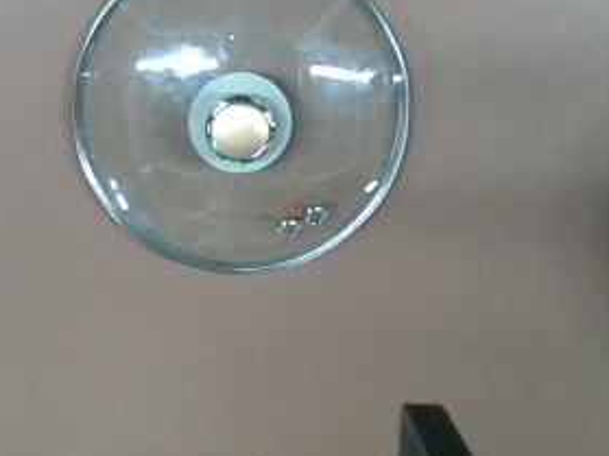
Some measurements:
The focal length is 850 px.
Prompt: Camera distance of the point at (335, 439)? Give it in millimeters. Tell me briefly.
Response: I'd estimate 685 mm.

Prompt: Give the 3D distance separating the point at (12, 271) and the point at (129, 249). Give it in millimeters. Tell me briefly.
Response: roughly 92 mm

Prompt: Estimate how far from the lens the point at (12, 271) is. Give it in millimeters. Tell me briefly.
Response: 627 mm or so.

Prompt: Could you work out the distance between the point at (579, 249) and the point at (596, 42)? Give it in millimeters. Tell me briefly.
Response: Somewhere around 152 mm.

